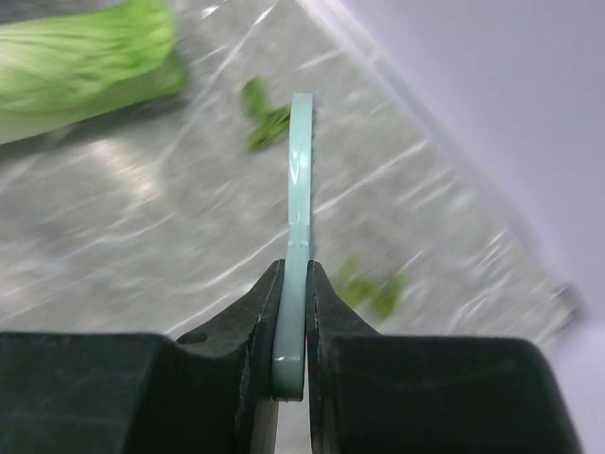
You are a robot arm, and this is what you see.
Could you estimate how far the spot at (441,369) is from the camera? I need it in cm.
About 3.1cm.
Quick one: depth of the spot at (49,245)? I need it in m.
0.334m from the camera.
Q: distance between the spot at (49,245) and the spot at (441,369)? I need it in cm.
It comes to 39.1cm.
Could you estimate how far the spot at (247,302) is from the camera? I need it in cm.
I'd estimate 9.8cm.
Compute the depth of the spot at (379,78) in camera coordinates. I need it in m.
The spot at (379,78) sits about 0.448m away.
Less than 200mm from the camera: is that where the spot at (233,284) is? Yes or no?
No
